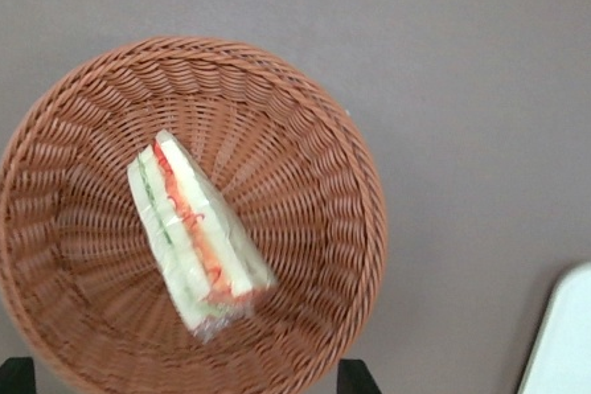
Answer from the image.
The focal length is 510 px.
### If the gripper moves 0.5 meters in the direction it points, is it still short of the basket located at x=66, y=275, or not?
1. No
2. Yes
1. No

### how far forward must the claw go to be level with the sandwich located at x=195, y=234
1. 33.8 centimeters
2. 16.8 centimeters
2. 16.8 centimeters

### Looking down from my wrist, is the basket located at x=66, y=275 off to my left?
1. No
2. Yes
2. Yes

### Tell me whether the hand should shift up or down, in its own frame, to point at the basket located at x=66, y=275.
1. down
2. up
1. down

